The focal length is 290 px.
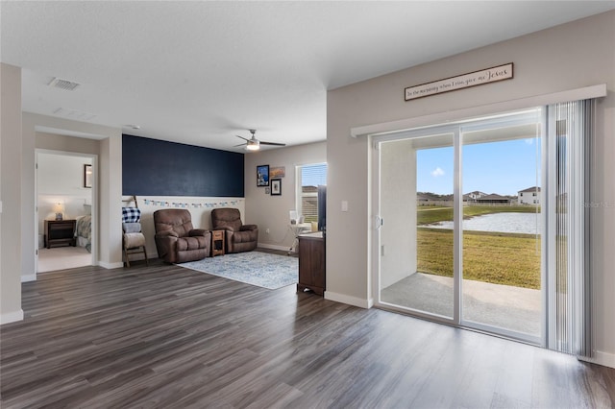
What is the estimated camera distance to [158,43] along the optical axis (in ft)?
8.48

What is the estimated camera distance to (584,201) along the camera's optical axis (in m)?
2.20

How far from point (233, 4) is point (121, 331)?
116 inches

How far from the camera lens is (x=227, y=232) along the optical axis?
684 cm

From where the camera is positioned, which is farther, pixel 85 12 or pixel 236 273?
pixel 236 273

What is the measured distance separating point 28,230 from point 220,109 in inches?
141

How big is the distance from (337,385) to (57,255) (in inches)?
290

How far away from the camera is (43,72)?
316 cm

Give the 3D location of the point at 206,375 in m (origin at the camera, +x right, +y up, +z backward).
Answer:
(-0.71, -1.20, -2.05)

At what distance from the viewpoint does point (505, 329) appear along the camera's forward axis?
263 cm

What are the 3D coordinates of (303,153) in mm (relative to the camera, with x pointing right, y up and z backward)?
(-107, 1272, -7254)

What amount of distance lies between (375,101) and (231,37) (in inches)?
64.6

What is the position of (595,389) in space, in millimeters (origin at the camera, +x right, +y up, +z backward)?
(1833, -1178, -1867)

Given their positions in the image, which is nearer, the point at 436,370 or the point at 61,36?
the point at 436,370

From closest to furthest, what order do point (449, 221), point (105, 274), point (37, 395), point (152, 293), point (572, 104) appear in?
point (37, 395) < point (572, 104) < point (449, 221) < point (152, 293) < point (105, 274)

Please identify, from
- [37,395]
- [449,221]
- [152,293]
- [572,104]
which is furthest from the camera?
[152,293]

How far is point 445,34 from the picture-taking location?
7.98 feet

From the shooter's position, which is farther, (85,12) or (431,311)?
(431,311)

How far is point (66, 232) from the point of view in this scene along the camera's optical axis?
7.82 m

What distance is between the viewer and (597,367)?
6.93 feet

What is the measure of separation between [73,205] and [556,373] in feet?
34.6

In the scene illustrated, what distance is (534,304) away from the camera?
2715 millimetres

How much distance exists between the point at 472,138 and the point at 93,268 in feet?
20.7
